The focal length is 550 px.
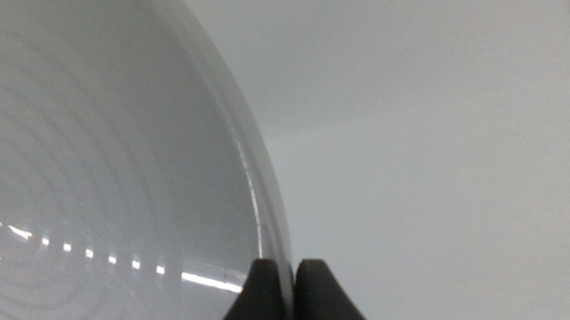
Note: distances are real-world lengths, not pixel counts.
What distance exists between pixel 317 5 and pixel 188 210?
0.105 metres

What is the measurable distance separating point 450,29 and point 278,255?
122 mm

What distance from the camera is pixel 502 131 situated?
0.753 ft

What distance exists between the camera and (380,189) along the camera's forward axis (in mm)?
242

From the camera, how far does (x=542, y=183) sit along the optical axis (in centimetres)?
23.2

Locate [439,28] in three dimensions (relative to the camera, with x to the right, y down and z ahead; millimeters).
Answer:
(63, -53, 226)

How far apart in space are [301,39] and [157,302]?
0.122m

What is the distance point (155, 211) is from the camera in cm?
18.8

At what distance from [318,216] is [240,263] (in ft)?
0.235

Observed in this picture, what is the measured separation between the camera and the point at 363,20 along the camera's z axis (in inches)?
9.04

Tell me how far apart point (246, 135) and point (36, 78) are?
9.8 centimetres

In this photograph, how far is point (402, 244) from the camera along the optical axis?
0.806 ft

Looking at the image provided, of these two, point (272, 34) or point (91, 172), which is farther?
point (272, 34)

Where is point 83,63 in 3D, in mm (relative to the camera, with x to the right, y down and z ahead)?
(-62, -30, 167)

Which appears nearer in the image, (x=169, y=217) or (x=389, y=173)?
(x=169, y=217)

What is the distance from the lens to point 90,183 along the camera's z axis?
0.611 ft

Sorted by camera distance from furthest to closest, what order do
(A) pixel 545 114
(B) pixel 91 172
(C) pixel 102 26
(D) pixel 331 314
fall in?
(A) pixel 545 114 > (B) pixel 91 172 > (C) pixel 102 26 > (D) pixel 331 314

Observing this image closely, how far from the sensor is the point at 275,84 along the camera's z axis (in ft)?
0.790

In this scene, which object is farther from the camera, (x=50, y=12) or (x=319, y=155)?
(x=319, y=155)

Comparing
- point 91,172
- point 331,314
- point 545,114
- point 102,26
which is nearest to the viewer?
point 331,314

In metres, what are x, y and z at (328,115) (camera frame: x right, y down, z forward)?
(0.019, -0.019, 0.237)

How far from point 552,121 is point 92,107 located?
0.579 ft

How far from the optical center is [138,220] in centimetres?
19.0
